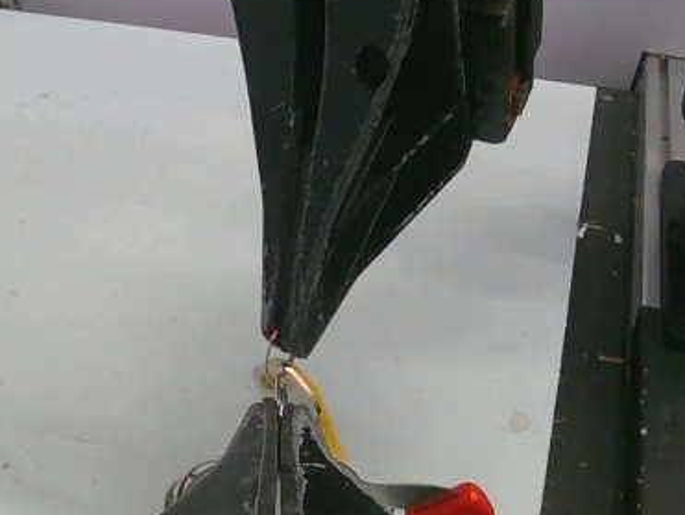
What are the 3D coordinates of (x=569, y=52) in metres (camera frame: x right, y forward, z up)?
(0.222, 0.750, 0.200)

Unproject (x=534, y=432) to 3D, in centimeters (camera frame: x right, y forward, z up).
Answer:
(9.7, 36.7, -8.9)

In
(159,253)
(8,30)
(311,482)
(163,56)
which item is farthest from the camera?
(8,30)

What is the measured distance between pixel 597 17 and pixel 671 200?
11.11 inches

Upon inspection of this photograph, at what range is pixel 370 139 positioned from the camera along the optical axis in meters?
0.17

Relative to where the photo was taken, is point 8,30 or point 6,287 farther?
point 8,30

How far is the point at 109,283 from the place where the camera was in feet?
1.45

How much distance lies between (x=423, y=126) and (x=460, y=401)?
0.712ft

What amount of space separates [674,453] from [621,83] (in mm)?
493

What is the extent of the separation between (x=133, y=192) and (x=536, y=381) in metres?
0.31

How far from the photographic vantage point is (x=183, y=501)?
0.298 feet

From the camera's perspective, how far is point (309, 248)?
183 millimetres

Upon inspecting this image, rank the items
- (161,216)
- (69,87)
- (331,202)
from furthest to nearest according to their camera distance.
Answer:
1. (69,87)
2. (161,216)
3. (331,202)

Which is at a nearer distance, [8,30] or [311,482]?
[311,482]

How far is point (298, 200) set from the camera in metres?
0.18

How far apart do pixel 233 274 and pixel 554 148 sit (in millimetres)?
291

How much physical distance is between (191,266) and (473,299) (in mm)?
178

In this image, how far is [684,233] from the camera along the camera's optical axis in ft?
1.55

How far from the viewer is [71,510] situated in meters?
0.31

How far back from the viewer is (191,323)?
416 mm

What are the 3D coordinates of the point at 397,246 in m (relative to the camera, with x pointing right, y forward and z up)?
(0.036, 0.483, 0.007)

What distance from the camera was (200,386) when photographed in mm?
378

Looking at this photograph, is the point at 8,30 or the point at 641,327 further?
the point at 8,30
